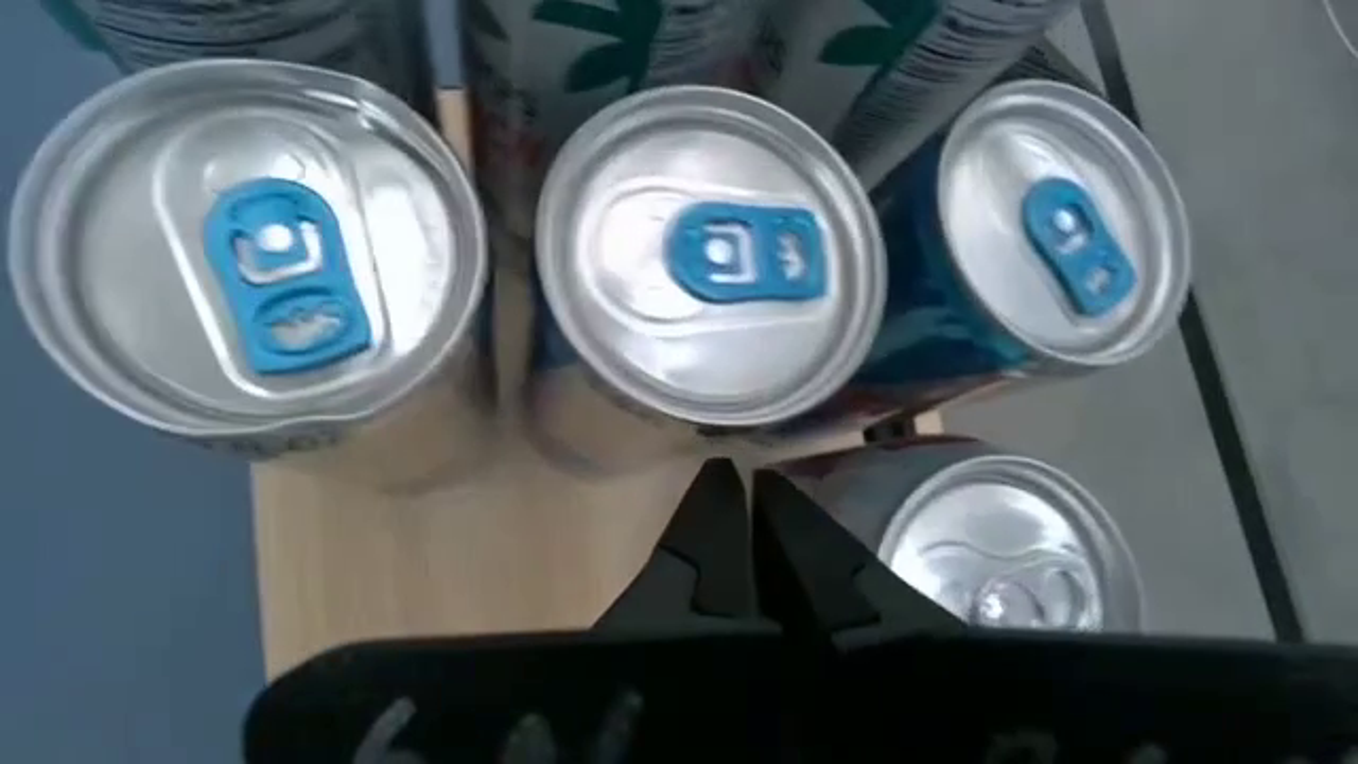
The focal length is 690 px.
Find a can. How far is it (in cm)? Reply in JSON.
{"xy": [247, 230], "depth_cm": 8.4}
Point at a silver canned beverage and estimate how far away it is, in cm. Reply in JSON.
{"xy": [979, 521], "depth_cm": 12.9}
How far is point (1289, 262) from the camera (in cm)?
147.1
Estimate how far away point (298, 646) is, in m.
0.200
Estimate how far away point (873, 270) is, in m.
0.105
